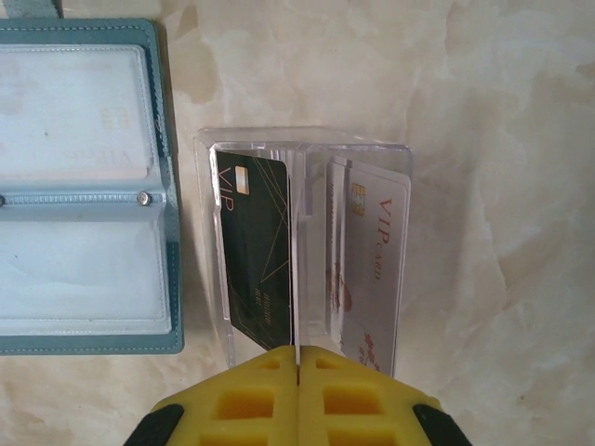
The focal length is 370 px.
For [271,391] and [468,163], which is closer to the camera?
[271,391]

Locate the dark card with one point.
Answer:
(256,251)

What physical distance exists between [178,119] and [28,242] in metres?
0.090

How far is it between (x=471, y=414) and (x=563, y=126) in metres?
0.174

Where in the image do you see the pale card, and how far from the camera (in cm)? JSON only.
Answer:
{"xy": [367, 260], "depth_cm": 13.8}

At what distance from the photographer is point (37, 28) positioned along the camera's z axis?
5.93 inches

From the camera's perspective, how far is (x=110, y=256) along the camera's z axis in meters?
0.169

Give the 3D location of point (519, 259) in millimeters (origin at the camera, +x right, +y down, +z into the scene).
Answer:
(117, 17, 191)

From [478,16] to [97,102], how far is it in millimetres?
168

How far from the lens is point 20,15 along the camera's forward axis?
15.2cm

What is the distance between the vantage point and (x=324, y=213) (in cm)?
17.6

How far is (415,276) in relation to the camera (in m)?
0.195

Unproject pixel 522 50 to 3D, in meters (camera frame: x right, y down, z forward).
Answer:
(0.099, -0.077, 0.159)

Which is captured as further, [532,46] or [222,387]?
[532,46]

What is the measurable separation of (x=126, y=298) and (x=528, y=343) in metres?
0.220

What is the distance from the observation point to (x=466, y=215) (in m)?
0.183

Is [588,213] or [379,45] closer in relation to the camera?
[379,45]

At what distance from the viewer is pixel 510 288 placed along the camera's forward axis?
19.7 centimetres

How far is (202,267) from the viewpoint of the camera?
0.632 ft
